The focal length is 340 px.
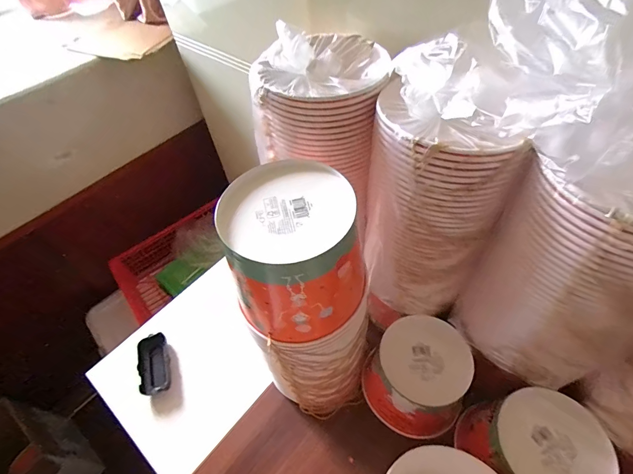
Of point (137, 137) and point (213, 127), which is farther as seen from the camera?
point (213, 127)

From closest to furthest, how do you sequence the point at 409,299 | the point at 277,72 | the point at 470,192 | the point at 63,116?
the point at 470,192, the point at 277,72, the point at 409,299, the point at 63,116

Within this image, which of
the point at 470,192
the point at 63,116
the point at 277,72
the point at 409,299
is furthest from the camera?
the point at 63,116

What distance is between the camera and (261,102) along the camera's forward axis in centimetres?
42.3

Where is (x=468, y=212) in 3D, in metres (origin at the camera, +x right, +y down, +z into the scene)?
(0.160, -0.026, 0.363)

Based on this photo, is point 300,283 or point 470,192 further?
point 470,192

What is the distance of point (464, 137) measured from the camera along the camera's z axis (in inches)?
12.93

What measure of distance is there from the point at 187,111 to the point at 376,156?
3.099 ft

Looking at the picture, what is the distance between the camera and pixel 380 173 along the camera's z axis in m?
0.400

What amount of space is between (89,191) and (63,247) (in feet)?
0.695

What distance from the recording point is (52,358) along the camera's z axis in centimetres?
116.9

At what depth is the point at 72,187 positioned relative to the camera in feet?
3.452

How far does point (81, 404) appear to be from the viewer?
1.294 meters

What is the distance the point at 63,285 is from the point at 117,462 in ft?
2.118

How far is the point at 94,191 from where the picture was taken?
1.005 m

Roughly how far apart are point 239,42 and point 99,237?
78.6cm

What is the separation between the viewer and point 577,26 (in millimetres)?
200

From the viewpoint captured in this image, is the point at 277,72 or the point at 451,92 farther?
the point at 277,72

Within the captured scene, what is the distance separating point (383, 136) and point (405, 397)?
35.2 cm

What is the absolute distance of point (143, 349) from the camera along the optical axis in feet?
2.108

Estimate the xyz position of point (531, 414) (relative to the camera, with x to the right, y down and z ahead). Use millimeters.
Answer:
(279, 230, 445)

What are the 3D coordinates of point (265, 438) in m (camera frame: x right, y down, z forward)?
(-0.083, 0.331, 0.564)

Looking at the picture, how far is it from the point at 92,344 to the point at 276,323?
3.966 feet
